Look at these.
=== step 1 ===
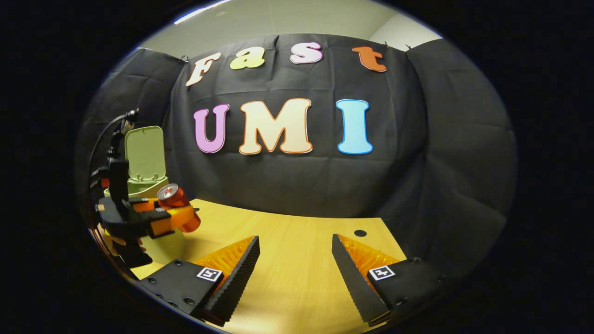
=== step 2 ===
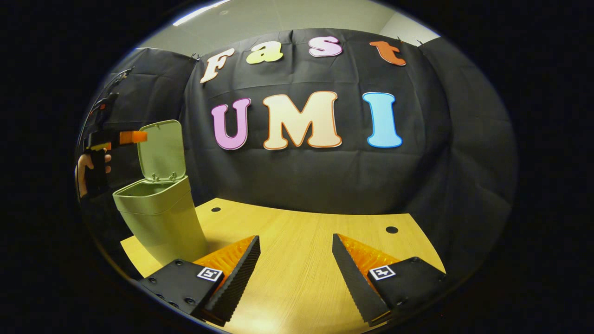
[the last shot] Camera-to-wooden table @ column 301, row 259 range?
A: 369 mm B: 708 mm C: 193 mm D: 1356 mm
A

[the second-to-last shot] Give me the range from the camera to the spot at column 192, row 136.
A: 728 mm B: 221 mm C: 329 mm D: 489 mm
A

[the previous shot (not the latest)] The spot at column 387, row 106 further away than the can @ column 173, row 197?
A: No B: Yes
B

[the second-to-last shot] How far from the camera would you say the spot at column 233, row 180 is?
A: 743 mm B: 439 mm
A

